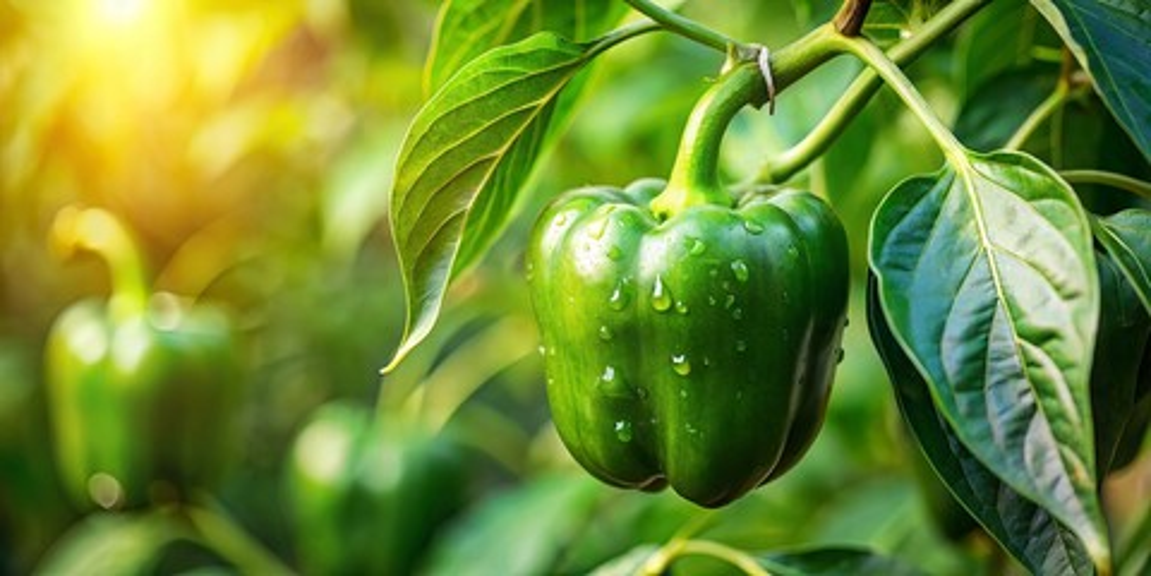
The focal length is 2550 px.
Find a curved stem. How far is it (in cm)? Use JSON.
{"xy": [725, 111], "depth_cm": 61.8}
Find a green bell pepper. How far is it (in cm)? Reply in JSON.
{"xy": [691, 322], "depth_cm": 60.8}
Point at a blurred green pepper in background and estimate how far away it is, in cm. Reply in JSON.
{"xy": [135, 380], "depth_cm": 112.1}
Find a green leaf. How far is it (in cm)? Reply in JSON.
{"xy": [1001, 320], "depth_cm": 55.4}
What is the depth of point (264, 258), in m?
1.504
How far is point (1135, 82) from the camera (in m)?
0.582
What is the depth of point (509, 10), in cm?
70.9
